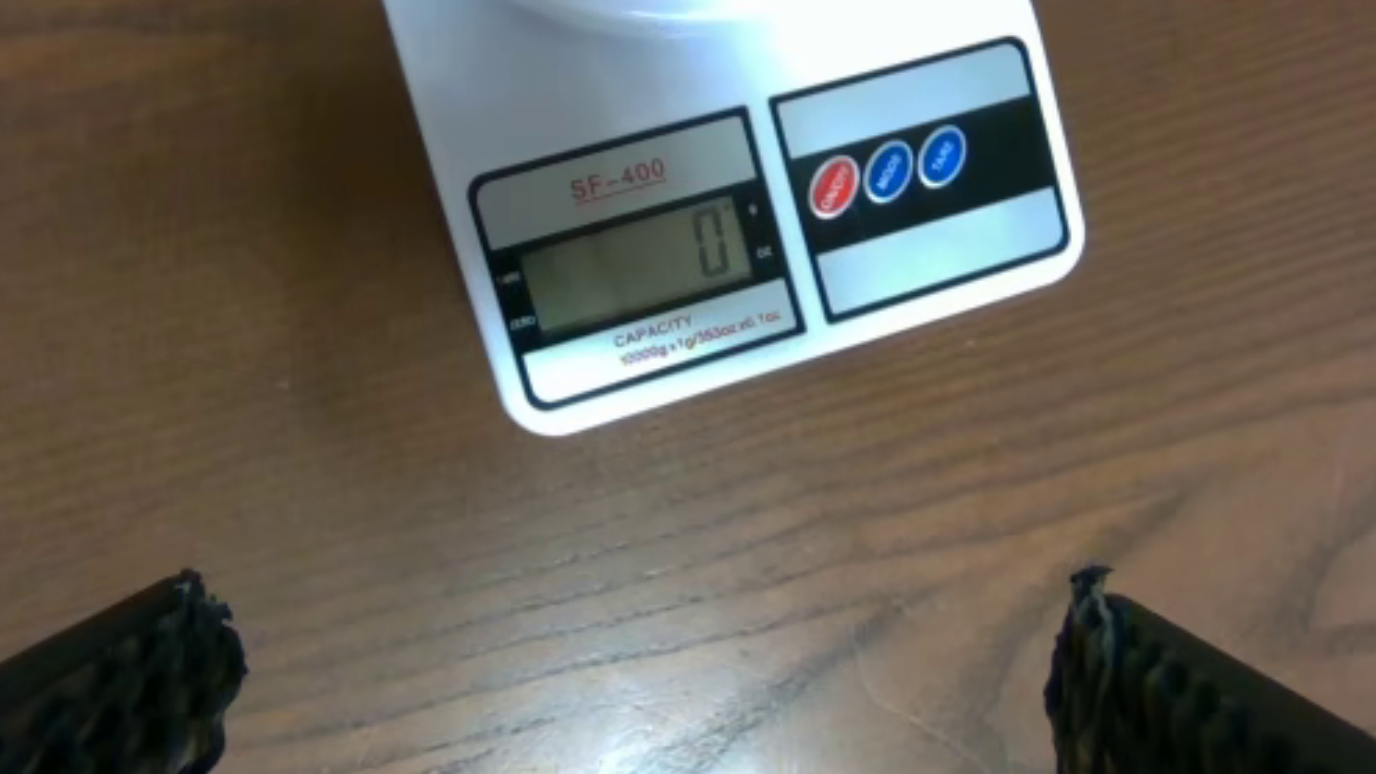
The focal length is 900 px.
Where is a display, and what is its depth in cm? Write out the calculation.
Location: (633, 267)
Endpoints: (533, 296), (741, 237)
Size in the image = √((741 - 533)² + (296 - 237)²) = 216 px
Real size ≈ 5.0 cm
Distance from the camera = focal length × real size / size in the image = 900 × 5.0 / 216 = 20.8 cm
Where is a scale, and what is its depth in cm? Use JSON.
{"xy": [744, 129], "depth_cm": 21.2}
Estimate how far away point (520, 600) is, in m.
0.216
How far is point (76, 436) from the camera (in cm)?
20.7
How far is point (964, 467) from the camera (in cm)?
23.2
